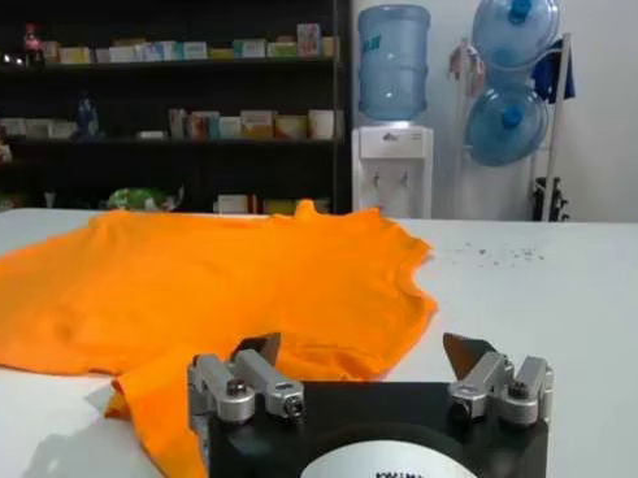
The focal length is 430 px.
Any idea how far pixel (603, 351) is from pixel (142, 455)?
(A) 0.111 meters
(B) 0.192 meters
(C) 0.333 meters
(D) 0.064 meters
(C) 0.333 meters
How far would I have to move to get from pixel (554, 253) to pixel (85, 40) in a straight line?
(A) 2.321 meters
(B) 7.009 meters
(C) 3.355 meters
(D) 4.849 meters
(A) 2.321 meters
Estimate the camera's range to pixel (556, 361).
(A) 0.562 meters
(B) 0.309 meters
(B) 0.309 meters
If I'm looking through this camera, how far away is pixel (142, 455)?
(A) 0.986 meters
(B) 0.492 meters
(C) 0.245 meters
(D) 0.122 meters
(C) 0.245 meters
Report the depth value at pixel (272, 174).
(A) 3.534 meters
(B) 2.055 meters
(B) 2.055 meters
pixel (603, 351) or pixel (559, 417) nearer to camera
(A) pixel (559, 417)
(B) pixel (603, 351)
(A) pixel (559, 417)
Seen from the camera, which is farther off, pixel (85, 40) or pixel (554, 253)?
(A) pixel (554, 253)
(B) pixel (85, 40)
(B) pixel (85, 40)
Could you work out the distance between pixel (559, 417) and pixel (556, 361)?
(A) 0.024 meters
(B) 0.015 meters
(C) 0.064 meters
(D) 0.039 meters
(C) 0.064 meters
